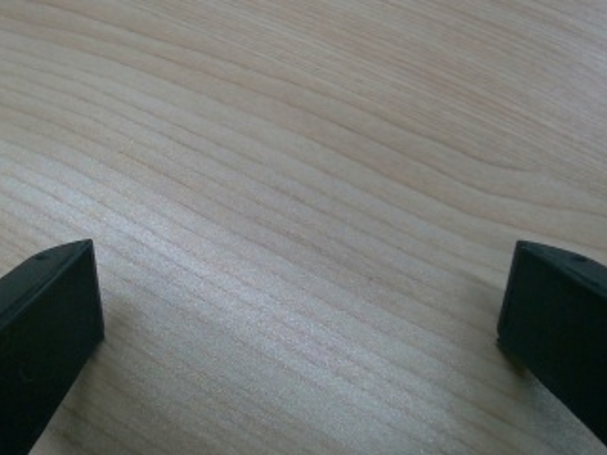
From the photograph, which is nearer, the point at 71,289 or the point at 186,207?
the point at 71,289

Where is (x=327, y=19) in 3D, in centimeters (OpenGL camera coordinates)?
(0.8, 7.3, -14.5)

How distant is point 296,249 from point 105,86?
0.266ft

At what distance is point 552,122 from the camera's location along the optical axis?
13.1cm

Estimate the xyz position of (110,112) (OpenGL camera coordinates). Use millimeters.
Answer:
(-59, 35, -120)

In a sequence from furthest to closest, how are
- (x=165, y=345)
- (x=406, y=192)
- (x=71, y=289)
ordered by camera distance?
(x=406, y=192) → (x=165, y=345) → (x=71, y=289)

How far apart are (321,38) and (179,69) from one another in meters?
0.049

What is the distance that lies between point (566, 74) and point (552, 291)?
0.098 meters

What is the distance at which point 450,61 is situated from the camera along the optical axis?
140 millimetres

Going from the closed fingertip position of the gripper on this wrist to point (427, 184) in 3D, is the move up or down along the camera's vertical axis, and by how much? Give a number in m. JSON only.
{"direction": "up", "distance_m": 0.018}

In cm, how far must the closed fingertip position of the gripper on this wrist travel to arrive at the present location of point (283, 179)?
2.0

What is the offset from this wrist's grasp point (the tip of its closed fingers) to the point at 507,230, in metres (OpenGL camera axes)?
(0.055, 0.006, 0.000)

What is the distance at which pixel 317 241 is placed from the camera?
4.20 inches

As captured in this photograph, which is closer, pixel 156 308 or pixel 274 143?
pixel 156 308

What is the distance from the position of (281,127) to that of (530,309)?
78 millimetres

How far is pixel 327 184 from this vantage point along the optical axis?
0.376 feet

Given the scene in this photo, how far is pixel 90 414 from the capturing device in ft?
0.276

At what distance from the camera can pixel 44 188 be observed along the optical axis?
10.6cm

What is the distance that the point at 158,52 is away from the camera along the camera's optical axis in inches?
5.21

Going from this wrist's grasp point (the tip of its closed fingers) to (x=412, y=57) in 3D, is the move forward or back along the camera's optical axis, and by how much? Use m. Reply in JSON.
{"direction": "forward", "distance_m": 0.027}

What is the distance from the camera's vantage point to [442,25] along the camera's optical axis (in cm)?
14.8

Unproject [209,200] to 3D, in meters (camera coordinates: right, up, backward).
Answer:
(-0.026, 0.007, -0.109)

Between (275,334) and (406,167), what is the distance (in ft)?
0.196

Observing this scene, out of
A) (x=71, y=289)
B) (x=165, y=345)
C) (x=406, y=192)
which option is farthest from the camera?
(x=406, y=192)

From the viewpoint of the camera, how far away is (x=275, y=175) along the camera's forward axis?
115mm

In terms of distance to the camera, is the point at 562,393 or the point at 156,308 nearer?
the point at 562,393

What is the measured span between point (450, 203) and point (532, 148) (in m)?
0.033
